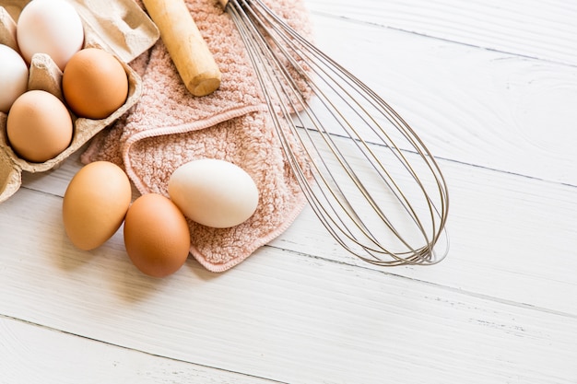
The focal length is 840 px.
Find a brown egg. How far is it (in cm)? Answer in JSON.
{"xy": [96, 203], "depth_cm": 50.7}
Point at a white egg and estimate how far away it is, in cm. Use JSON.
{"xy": [214, 192], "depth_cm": 51.7}
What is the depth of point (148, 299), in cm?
53.5
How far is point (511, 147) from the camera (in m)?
0.585
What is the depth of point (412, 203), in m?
0.569
